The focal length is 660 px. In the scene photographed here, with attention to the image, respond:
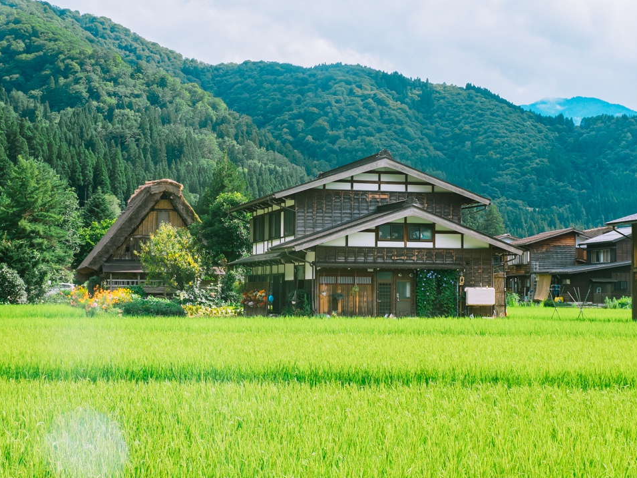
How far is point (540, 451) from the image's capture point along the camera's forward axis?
4.23m

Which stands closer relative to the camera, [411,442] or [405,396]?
[411,442]

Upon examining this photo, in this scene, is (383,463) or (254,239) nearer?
(383,463)

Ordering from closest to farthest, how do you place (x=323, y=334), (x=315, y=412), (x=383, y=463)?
1. (x=383, y=463)
2. (x=315, y=412)
3. (x=323, y=334)

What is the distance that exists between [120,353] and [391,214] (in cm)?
1443

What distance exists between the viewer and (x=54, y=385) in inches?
278

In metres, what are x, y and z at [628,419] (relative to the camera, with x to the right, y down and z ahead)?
(2.54, 1.48, 5.34)

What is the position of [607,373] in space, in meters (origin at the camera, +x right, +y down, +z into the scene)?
(3.57, 1.66, 8.05)

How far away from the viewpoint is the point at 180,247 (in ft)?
88.2

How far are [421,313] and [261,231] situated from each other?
860cm

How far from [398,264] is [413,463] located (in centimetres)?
1953

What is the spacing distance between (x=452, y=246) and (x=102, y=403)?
19.8m

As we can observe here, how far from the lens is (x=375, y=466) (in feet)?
12.5

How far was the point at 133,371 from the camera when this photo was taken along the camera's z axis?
8352 millimetres

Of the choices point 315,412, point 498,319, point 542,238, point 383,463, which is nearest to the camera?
point 383,463

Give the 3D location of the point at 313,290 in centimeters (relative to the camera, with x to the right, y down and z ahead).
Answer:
(-16, 179, 2289)

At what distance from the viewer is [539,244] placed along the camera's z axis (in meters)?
52.2

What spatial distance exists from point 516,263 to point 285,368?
4966cm

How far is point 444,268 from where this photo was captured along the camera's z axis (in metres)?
24.0

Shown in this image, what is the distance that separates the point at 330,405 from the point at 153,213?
32.4 m

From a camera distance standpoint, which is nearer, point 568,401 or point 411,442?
point 411,442

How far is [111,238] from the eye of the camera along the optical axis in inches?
1383

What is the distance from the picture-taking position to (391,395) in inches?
253
